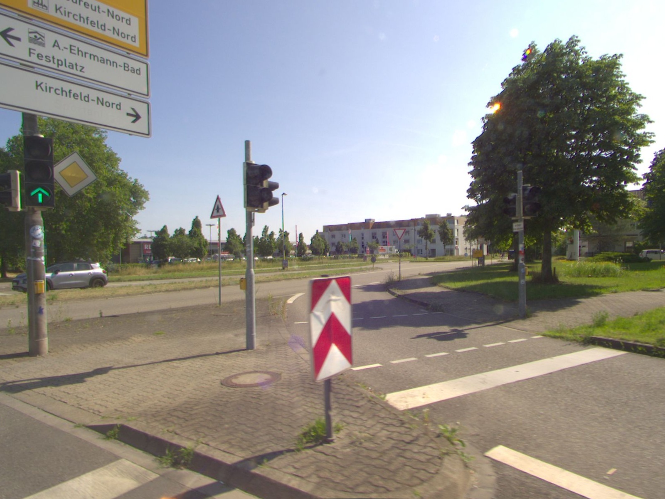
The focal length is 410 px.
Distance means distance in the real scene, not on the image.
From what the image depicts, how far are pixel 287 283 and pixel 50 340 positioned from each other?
58.7 feet

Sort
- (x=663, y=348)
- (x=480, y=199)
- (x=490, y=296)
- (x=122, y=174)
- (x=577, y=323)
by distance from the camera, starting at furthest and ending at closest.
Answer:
(x=122, y=174) > (x=480, y=199) > (x=490, y=296) > (x=577, y=323) > (x=663, y=348)

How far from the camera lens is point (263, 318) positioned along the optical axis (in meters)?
10.6

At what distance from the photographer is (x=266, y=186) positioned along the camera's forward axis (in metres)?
7.35

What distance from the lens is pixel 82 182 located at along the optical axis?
25.6 feet

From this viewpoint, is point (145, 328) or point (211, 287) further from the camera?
point (211, 287)

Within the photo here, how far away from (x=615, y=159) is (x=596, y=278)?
6.78 metres

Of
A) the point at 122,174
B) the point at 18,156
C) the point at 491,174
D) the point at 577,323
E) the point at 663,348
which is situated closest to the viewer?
the point at 663,348

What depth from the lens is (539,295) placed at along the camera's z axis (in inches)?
525

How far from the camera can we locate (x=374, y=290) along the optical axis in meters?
20.1

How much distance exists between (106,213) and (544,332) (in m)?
44.1

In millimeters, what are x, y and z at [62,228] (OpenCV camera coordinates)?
(-25207, -1831, 40014)

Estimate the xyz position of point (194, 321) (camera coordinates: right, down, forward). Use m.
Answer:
(-3.37, 1.71, 10.24)

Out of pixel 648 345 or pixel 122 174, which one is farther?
pixel 122 174

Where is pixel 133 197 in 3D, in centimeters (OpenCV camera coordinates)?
(-2180, -549, 4649)

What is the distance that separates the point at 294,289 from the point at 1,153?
38.4 metres

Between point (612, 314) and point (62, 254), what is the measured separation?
48.0 m

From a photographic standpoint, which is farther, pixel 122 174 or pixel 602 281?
pixel 122 174

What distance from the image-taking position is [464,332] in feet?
28.0

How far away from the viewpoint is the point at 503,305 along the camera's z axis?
40.5ft

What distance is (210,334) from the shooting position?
8967mm

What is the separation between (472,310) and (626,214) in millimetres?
7829

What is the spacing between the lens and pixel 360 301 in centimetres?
1545
